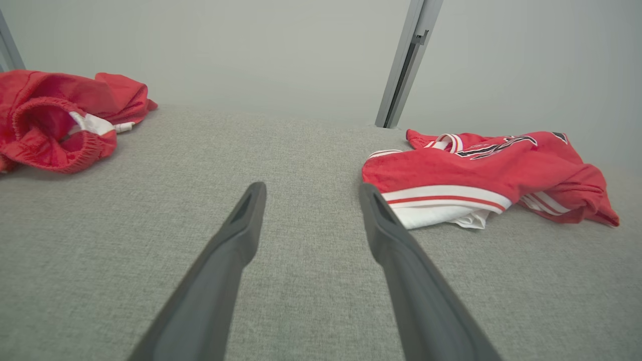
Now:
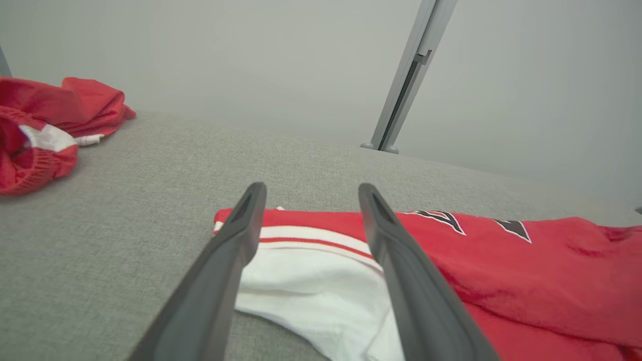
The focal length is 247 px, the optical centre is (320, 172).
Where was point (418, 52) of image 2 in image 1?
[416, 33]
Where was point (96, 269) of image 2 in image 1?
[149, 223]
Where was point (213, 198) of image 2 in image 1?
[238, 168]
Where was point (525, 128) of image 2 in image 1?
[526, 101]
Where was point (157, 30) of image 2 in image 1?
[166, 29]
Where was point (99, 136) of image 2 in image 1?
[131, 124]
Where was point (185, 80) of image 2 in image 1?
[195, 75]
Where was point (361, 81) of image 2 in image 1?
[362, 65]
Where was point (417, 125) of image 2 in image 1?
[419, 104]
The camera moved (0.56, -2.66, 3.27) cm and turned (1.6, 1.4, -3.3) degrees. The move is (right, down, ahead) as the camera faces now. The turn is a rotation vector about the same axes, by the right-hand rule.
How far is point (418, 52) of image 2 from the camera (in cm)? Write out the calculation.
In image 1: (416, 33)
Lens distortion: small
With the camera's turn undone = (416, 33) rotated by (-1.6, -1.4, 3.3) degrees = (415, 49)
Disparity in x = 415 - 418 = -3 px, too small to triangulate
Estimated depth: about 59.0 cm
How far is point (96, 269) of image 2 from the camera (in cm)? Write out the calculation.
In image 1: (149, 223)
Lens distortion: too large to triangulate
Estimated depth: about 15.8 cm
